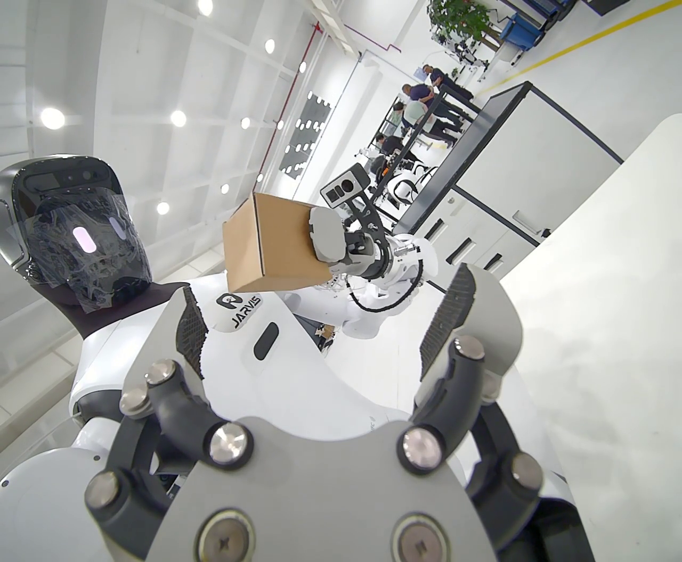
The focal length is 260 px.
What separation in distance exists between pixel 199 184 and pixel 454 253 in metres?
5.30

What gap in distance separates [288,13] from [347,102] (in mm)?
2145

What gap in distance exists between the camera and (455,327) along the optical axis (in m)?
0.08

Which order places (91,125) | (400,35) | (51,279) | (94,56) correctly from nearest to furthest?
(51,279), (94,56), (91,125), (400,35)

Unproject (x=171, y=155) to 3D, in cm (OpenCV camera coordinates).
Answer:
(-268.6, -193.1, 425.0)

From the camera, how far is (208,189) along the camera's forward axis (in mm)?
5434

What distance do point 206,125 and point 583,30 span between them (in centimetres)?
568.1

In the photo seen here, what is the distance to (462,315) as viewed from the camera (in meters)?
0.08

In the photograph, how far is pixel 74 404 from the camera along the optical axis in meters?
0.28

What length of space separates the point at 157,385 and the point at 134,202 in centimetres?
511.0

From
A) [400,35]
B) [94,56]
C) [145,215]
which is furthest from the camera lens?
[400,35]

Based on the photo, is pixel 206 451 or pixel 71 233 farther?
pixel 71 233

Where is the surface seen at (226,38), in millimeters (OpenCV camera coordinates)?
(-1709, -3808, 4011)

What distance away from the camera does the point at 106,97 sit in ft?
9.87

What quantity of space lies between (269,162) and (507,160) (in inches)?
278.29

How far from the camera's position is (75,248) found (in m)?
0.32

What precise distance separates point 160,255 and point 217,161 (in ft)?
7.32

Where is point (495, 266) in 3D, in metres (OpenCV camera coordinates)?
(0.687, -0.011, 1.050)

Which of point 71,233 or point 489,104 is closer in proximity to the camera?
point 71,233

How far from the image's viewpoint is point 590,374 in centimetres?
38.0

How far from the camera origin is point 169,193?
4543 millimetres

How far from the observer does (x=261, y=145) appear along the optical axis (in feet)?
21.28

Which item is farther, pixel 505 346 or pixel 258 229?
pixel 258 229
